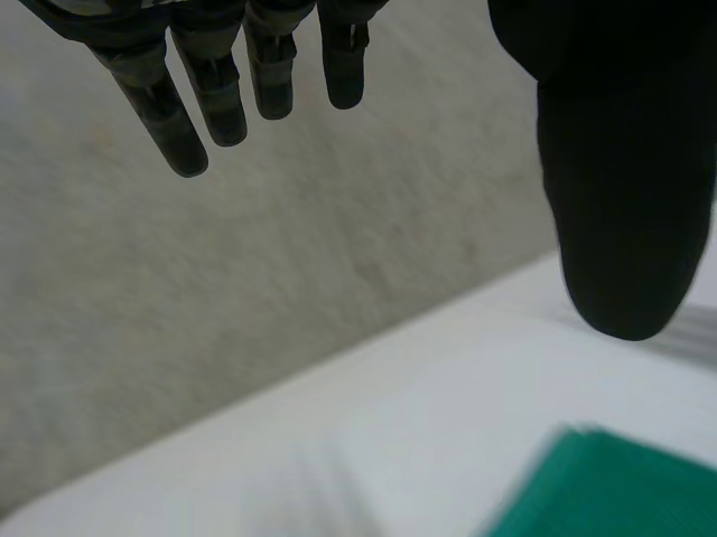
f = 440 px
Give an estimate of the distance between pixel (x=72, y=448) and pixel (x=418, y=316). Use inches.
21.0 inches

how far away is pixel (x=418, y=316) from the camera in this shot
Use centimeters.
73.3 centimeters

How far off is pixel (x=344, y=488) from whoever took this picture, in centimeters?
39.6 centimeters

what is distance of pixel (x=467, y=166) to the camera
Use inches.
28.8 inches

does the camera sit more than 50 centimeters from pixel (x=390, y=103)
yes

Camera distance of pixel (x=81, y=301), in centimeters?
57.1 centimeters

